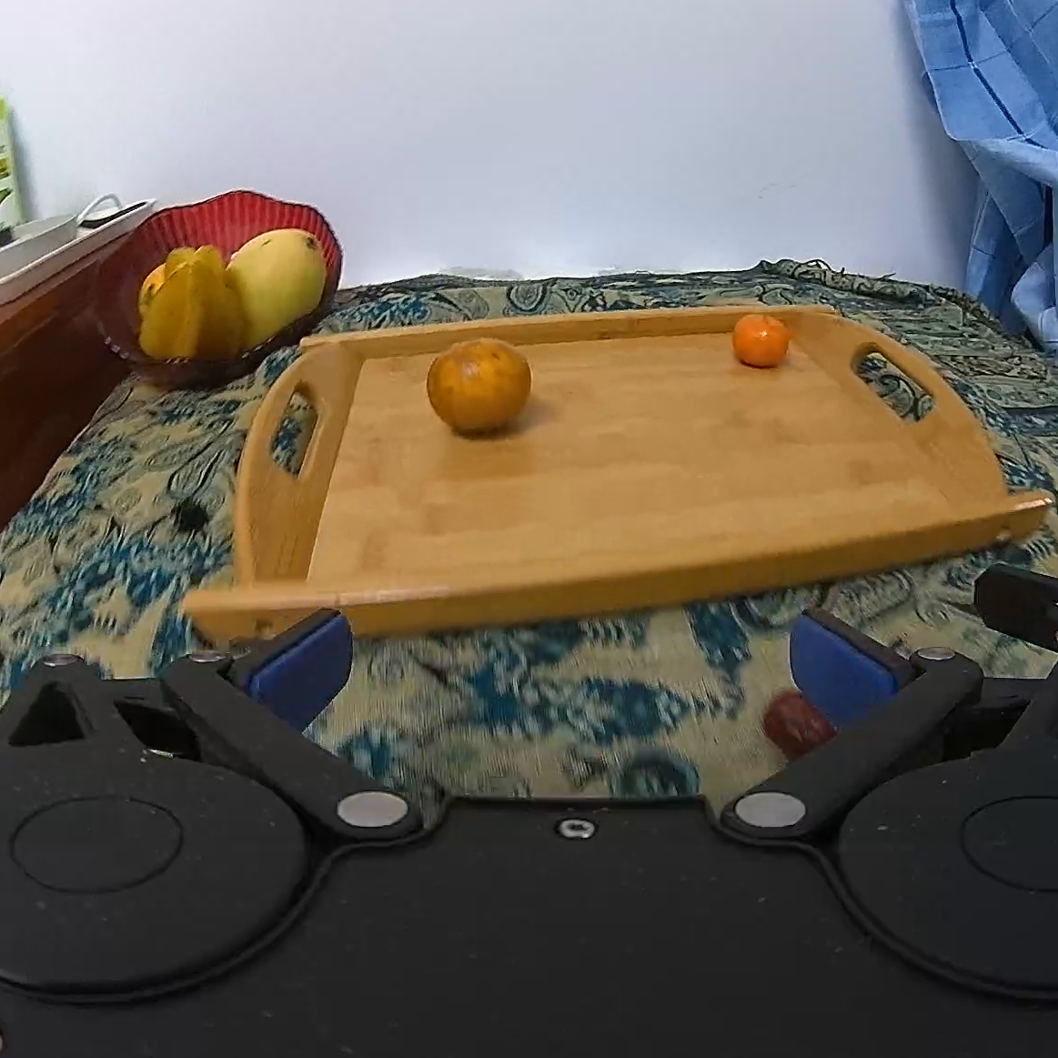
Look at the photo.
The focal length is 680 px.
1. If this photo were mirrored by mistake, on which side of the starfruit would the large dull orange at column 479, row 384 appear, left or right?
left
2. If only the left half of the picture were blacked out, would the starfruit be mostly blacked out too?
yes
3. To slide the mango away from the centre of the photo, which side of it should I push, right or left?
right
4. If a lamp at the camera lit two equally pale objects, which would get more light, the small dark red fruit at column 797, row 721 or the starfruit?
the small dark red fruit
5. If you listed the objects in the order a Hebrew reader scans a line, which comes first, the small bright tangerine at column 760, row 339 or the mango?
the small bright tangerine
